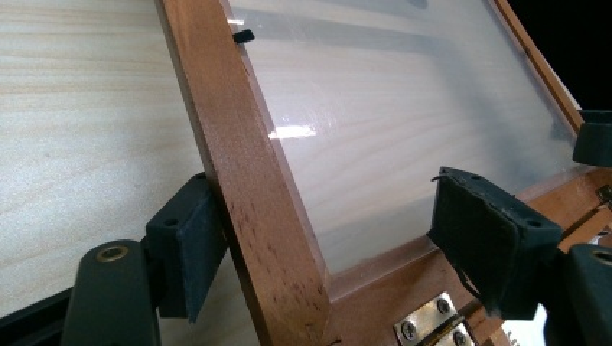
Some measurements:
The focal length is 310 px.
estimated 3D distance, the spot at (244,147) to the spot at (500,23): 18.4 inches
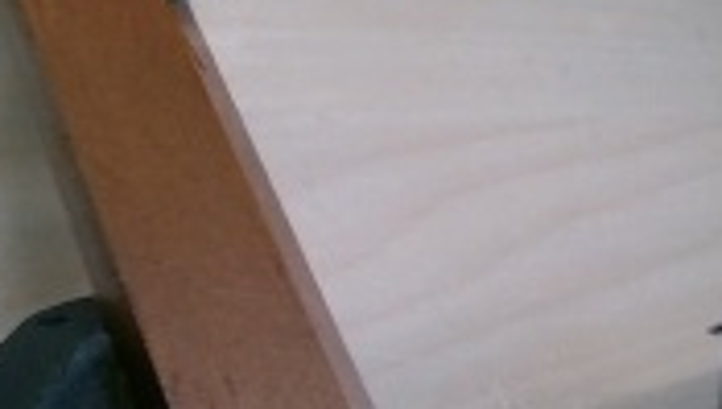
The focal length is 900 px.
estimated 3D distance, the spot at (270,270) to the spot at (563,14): 5.8 inches
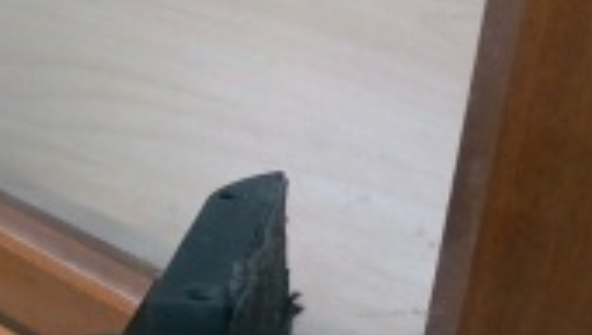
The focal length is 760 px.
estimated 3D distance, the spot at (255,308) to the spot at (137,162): 6.5 inches
